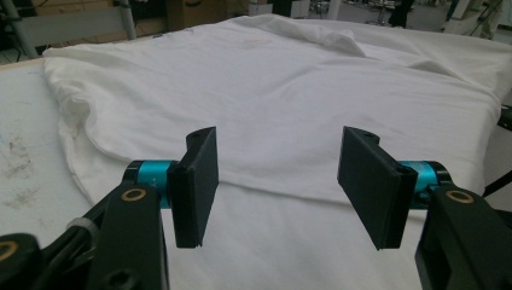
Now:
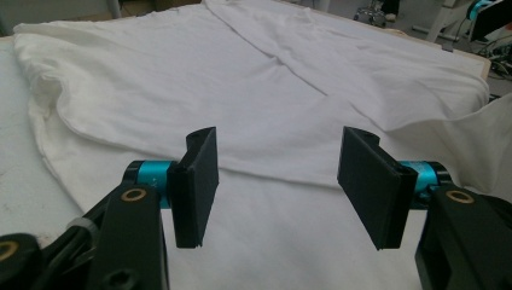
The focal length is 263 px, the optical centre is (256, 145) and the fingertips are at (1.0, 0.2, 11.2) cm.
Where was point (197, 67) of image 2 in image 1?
[212, 86]
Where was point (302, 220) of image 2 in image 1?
[316, 236]
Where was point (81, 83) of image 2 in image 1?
[105, 104]
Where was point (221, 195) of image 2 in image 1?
[238, 210]
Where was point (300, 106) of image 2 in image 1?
[312, 124]
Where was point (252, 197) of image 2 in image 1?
[269, 213]
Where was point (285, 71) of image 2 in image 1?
[297, 90]
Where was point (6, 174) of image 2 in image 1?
[40, 191]
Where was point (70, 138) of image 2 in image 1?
[97, 156]
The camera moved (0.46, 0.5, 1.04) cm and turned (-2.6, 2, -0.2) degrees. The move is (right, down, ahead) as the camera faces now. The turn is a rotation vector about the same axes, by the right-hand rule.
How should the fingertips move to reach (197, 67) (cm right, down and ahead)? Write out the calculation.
In image 1: (212, 86)
Lens distortion: small
Without the rotation = (212, 86) rotated by (2.6, -2, 0.2) degrees = (202, 73)
Disparity in y = 73 - 67 = 6 px, too small to triangulate
Depth ≈ 33.1 cm
Right of the camera = (x - centre x) · depth / focal length = (197 - 256) · 33.1 / 263 = -7.4 cm
Down from the camera = (y - centre y) · depth / focal length = (67 - 145) · 33.1 / 263 = -9.8 cm
From the fingertips = (right, down, depth) - fingertips = (-7.4, -9.8, 33.1) - (1.0, 0.2, 11.2) = (-8.4, -10.0, 21.9) cm
Would closing now pinch that exact spot? no
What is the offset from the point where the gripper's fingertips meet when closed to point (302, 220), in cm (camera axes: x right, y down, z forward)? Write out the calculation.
In image 1: (316, 236)
Lens distortion: small
Without the rotation = (316, 236) rotated by (2.6, -2, 0.2) degrees = (305, 222)
Disparity in x = 305 - 302 = 3 px, too small to triangulate
Depth ≈ 17.2 cm
Right of the camera = (x - centre x) · depth / focal length = (302 - 256) · 17.2 / 263 = 3.0 cm
Down from the camera = (y - centre y) · depth / focal length = (220 - 145) · 17.2 / 263 = 4.9 cm
From the fingertips = (right, down, depth) - fingertips = (3.0, 4.9, 17.2) - (1.0, 0.2, 11.2) = (2.0, 4.7, 6.0) cm
Would closing now pinch that exact spot? no
